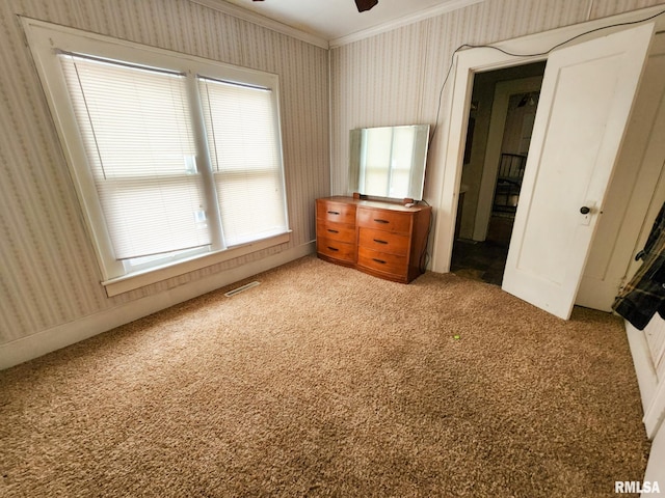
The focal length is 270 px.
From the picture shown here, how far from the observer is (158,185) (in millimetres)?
2191

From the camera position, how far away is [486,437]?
127 cm

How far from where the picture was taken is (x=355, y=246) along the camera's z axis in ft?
10.1

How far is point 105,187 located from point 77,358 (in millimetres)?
1216

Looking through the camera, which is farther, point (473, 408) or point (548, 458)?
point (473, 408)

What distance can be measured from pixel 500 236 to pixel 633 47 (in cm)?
258

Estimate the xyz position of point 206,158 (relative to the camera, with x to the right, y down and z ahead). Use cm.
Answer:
(-115, -83, 243)

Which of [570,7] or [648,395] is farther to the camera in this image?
[570,7]

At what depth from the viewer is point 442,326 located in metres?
2.10

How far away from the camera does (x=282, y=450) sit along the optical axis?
1.23m

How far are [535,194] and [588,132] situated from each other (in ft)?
1.70

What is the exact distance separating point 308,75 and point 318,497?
3.63 metres

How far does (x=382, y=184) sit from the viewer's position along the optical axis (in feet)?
10.2

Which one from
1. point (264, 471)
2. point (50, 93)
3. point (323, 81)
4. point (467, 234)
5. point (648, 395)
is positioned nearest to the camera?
point (264, 471)

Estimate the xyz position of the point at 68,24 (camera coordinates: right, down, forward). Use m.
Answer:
(-1.67, -1.42, 1.69)

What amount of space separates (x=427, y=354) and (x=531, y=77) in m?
3.73

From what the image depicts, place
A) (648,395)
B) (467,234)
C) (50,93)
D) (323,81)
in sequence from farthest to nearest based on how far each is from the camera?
(467,234)
(323,81)
(50,93)
(648,395)

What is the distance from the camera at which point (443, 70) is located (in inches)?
100

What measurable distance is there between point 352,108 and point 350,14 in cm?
88

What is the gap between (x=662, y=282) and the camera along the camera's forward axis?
114cm

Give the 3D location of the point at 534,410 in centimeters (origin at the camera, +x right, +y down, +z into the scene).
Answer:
(106, 85, 140)

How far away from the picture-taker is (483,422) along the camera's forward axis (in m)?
1.33

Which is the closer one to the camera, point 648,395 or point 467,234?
point 648,395
